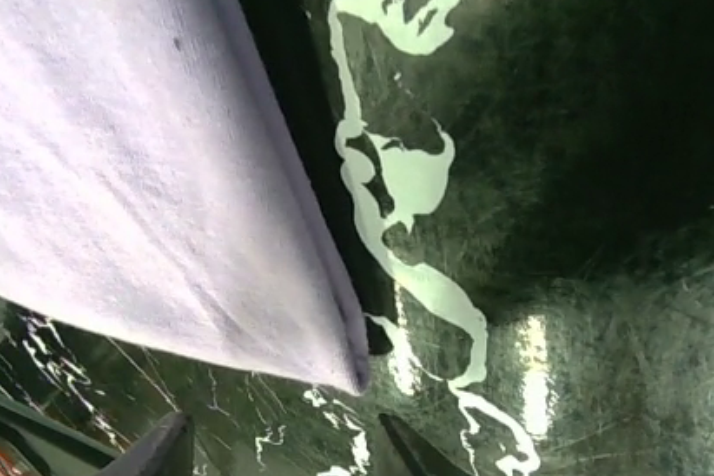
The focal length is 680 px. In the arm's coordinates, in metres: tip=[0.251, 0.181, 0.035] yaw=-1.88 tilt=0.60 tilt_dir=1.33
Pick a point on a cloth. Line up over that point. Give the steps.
Cloth: pixel (30, 98)
Where the gripper would land: (321, 373)
Gap right in the image ≈ -0.070 m
Gap up in the image ≈ 0.049 m
Image right, in the arm's axes = (cos(yaw), sin(yaw)) = (cos(-1.88), sin(-1.88)) = (-0.304, -0.953)
Image up, in the arm's axes = (-sin(yaw), cos(yaw)) = (0.953, -0.304)
Move = gap right · image right + gap up · image up = -0.070 · (-0.304, -0.953) + 0.049 · (0.953, -0.304) = (0.068, 0.052) m
Goal = tip + move = (0.251, 0.181) + (0.068, 0.052) = (0.319, 0.233) m
Length of the move = √(0.068² + 0.052²) = 0.086 m
Already lined up (within 0.02 m)? 0.086 ≥ 0.02, so no
